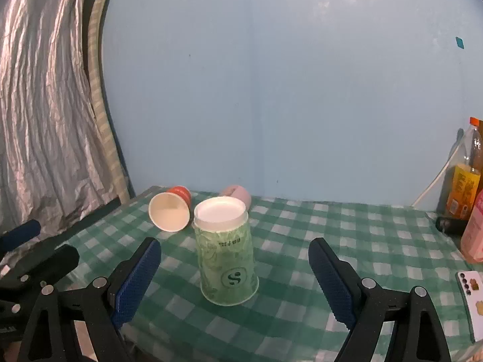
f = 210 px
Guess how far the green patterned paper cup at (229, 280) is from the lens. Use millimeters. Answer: The camera is 230 millimeters from the green patterned paper cup at (229, 280).
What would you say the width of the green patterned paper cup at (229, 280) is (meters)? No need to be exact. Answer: Best guess: 0.06 meters.
